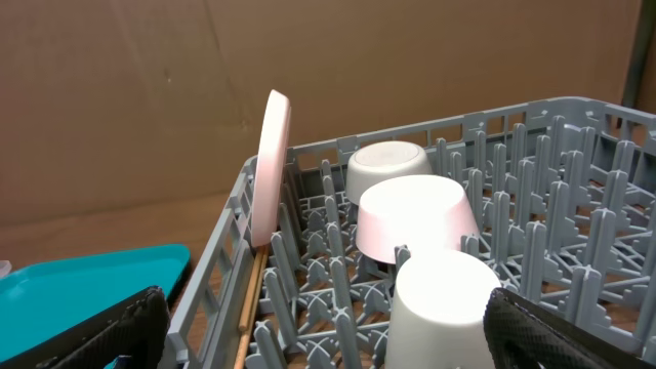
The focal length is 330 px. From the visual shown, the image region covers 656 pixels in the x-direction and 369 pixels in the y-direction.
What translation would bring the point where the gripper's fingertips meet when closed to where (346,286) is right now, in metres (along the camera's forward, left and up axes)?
(0.175, -0.018, -0.049)

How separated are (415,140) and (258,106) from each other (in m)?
0.276

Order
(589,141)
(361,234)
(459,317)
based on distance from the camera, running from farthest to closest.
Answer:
1. (589,141)
2. (361,234)
3. (459,317)

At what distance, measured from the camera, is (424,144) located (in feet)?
1.652

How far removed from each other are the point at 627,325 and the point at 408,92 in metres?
0.424

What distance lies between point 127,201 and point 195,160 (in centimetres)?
18.0

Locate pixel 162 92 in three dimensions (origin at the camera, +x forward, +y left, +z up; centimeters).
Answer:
(57.6, 28.3, 15.7)

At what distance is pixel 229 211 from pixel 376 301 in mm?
174

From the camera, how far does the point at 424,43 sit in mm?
540

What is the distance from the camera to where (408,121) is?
0.596 meters

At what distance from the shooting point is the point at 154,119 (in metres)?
0.597

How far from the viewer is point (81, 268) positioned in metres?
0.485

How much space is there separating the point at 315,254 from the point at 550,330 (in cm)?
34.8

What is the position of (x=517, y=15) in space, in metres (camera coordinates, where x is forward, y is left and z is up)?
(0.522, -0.304, 0.265)

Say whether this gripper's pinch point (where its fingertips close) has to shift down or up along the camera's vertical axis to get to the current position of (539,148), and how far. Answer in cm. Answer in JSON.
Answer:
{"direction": "up", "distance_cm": 8.3}

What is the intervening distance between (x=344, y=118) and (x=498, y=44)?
27.8 cm

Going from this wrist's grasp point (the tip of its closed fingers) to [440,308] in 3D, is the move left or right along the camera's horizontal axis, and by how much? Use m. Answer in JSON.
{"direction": "right", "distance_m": 0.060}

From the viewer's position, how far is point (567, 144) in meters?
0.478

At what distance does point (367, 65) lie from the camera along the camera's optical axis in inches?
21.83

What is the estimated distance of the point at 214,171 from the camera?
64.1 centimetres

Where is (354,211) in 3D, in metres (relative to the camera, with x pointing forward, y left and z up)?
(0.438, -0.038, -0.037)

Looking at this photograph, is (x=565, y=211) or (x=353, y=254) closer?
(x=565, y=211)

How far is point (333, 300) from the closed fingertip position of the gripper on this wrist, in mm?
244

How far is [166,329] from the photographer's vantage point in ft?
0.314

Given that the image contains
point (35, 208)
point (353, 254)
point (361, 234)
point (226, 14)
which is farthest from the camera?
point (35, 208)

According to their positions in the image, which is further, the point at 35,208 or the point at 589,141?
the point at 35,208

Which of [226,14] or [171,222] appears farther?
[171,222]
